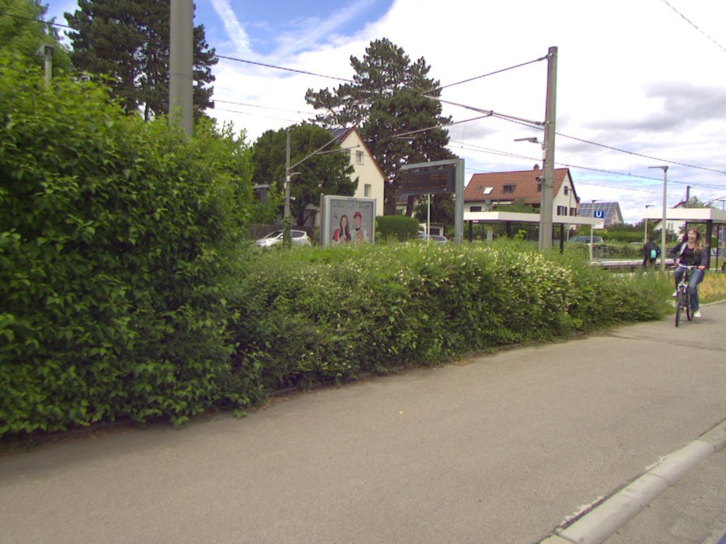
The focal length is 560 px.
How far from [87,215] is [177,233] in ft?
2.48

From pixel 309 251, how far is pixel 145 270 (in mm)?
3575

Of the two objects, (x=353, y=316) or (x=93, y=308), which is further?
(x=353, y=316)

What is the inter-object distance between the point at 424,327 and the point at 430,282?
53 centimetres

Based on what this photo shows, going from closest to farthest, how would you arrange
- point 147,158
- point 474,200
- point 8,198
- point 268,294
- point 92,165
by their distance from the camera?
point 8,198 < point 92,165 < point 147,158 < point 268,294 < point 474,200

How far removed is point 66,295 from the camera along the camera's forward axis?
367 cm

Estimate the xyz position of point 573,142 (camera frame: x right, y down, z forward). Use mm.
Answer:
(5695, -3417, 15632)

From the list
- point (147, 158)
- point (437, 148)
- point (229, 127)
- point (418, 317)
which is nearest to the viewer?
point (147, 158)

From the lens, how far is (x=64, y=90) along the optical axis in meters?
4.03

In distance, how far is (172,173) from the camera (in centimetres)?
436

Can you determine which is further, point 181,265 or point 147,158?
point 181,265

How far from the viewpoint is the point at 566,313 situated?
929 centimetres

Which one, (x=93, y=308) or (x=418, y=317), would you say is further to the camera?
(x=418, y=317)

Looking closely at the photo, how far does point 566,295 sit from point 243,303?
5.64 metres

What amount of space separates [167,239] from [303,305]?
1901mm

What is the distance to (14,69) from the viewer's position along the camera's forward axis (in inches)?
134

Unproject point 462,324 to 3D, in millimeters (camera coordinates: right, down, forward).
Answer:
(1292, 661, 7481)

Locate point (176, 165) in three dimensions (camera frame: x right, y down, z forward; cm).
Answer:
(-149, -81, 427)

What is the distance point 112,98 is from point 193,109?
1.77 meters

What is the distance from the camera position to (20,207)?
3.43m

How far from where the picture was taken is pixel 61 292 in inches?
145

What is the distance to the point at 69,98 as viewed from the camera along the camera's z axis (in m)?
3.60

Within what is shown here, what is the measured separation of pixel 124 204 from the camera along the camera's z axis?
13.1ft
